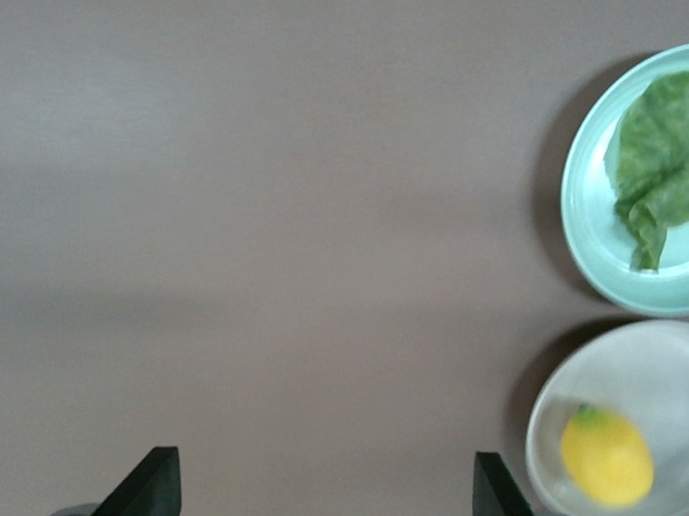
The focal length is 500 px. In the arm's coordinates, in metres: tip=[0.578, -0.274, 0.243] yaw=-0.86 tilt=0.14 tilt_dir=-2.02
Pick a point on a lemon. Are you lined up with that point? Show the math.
Lemon: at (605, 452)
Spot straight below the gripper: (327, 298)
Error right in the picture ≈ 0.213 m
Error up in the picture ≈ -0.119 m
Picture right, in the arm's axes = (cos(yaw), sin(yaw)) = (cos(-0.86), sin(-0.86)) = (0.652, -0.758)
Picture up, in the arm's axes = (-sin(yaw), cos(yaw)) = (0.758, 0.652)
Move = error right × picture right + error up × picture up = 0.213 × (0.652, -0.758) + (-0.119) × (0.758, 0.652) = (0.049, -0.239) m
Target = tip + move = (0.578, -0.274) + (0.049, -0.239) = (0.627, -0.513) m
Length of the move = √(0.049² + (-0.239)²) = 0.244 m
Lined up (within 0.02 m)? 0.244 ≥ 0.02, so no
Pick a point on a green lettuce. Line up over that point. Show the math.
Green lettuce: at (683, 159)
Spot straight below the gripper: (327, 298)
Error right in the picture ≈ 0.271 m
Error up in the picture ≈ 0.105 m
Picture right, in the arm's axes = (cos(yaw), sin(yaw)) = (cos(-0.86), sin(-0.86)) = (0.652, -0.758)
Picture up, in the arm's axes = (-sin(yaw), cos(yaw)) = (0.758, 0.652)
Move = error right × picture right + error up × picture up = 0.271 × (0.652, -0.758) + 0.105 × (0.758, 0.652) = (0.256, -0.137) m
Target = tip + move = (0.578, -0.274) + (0.256, -0.137) = (0.834, -0.411) m
Length of the move = √(0.256² + (-0.137)²) = 0.290 m
Already lined up (within 0.02 m)? 0.290 ≥ 0.02, so no
